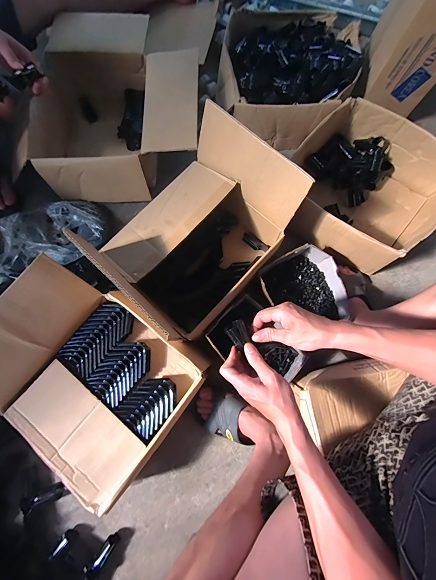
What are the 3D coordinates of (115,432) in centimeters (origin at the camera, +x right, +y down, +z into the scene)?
(-20.3, 28.2, 52.8)

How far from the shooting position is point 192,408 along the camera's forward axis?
24.48 inches

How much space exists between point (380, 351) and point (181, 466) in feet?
1.66

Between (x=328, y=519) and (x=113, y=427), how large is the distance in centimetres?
39.9

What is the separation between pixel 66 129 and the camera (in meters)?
0.75

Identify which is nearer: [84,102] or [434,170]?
[434,170]

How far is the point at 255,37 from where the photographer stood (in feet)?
2.32

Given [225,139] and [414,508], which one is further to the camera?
[225,139]

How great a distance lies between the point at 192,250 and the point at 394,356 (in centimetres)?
47.4

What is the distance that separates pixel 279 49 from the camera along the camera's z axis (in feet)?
2.24

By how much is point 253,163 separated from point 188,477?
69.3 centimetres

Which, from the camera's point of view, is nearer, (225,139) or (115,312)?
(225,139)

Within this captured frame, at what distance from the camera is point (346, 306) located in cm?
59.2

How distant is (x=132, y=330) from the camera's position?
607mm

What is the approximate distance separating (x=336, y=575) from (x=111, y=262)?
57.9 cm

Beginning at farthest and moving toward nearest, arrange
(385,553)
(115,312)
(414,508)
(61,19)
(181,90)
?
(61,19)
(181,90)
(115,312)
(385,553)
(414,508)

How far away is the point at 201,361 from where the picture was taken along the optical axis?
559 millimetres

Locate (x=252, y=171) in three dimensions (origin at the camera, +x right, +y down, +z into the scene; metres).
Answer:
(0.069, -0.234, 0.531)

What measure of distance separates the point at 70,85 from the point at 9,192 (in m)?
0.34

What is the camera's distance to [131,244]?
1.877ft

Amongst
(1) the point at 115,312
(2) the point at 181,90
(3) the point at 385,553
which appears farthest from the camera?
(2) the point at 181,90

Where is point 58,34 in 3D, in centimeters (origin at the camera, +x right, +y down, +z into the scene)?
(-44.8, -71.8, 75.1)

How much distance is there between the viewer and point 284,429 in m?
0.38
